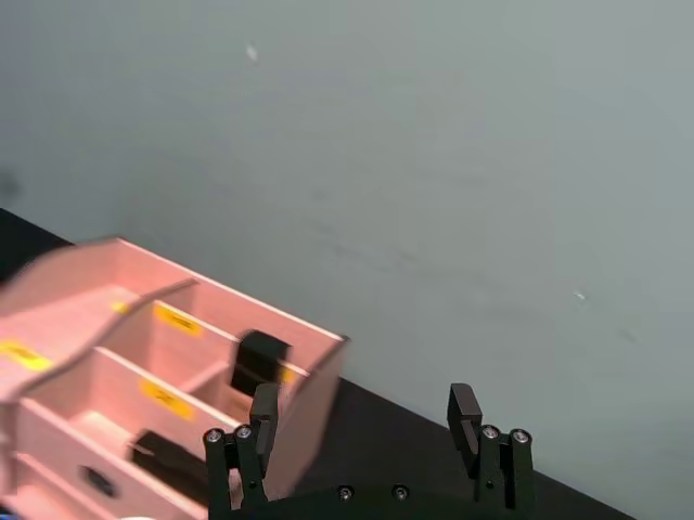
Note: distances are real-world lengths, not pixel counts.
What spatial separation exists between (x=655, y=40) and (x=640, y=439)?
0.389 meters

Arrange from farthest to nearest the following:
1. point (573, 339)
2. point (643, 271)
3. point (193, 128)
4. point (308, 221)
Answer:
point (193, 128) → point (308, 221) → point (573, 339) → point (643, 271)

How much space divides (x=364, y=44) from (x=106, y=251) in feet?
1.163

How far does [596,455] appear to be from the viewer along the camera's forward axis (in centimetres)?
46.4

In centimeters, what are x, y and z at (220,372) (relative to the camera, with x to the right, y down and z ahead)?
(-10.3, 9.3, 35.5)

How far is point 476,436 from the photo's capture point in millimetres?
140

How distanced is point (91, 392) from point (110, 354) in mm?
43

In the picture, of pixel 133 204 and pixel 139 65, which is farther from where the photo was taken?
pixel 133 204

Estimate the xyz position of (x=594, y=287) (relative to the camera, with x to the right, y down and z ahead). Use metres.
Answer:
(0.254, 0.028, 0.430)

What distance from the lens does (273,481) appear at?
31.4 cm

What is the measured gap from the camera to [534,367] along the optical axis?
1.546ft

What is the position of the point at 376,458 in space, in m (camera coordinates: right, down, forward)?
(0.034, 0.204, 0.437)

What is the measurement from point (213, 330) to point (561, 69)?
1.305 feet

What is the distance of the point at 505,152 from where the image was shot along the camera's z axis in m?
0.435

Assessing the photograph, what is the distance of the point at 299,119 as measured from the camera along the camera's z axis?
1.697 feet

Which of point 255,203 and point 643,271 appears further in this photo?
point 255,203

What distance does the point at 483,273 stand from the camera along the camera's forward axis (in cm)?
47.1

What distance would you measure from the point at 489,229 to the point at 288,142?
0.261 meters

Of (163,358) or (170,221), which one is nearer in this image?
(163,358)

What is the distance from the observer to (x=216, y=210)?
0.598 meters

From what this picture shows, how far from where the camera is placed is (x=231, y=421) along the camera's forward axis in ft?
0.959

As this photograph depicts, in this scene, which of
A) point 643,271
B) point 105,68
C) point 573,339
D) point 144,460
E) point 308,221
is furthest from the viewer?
point 105,68

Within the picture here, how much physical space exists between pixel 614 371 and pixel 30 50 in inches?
36.63
